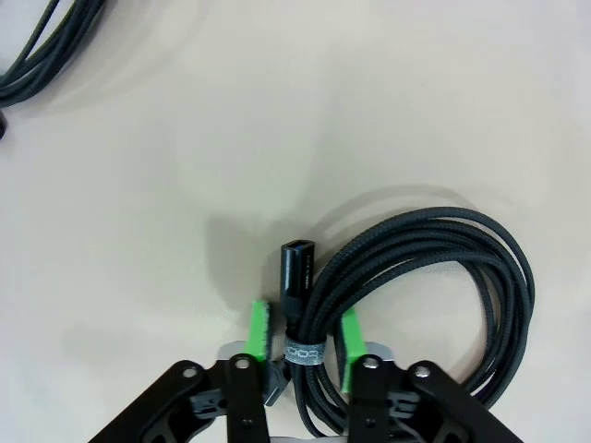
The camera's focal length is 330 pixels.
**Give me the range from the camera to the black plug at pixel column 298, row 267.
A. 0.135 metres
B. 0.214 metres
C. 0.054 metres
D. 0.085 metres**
A

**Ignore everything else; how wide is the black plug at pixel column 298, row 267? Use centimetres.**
1.3 centimetres.

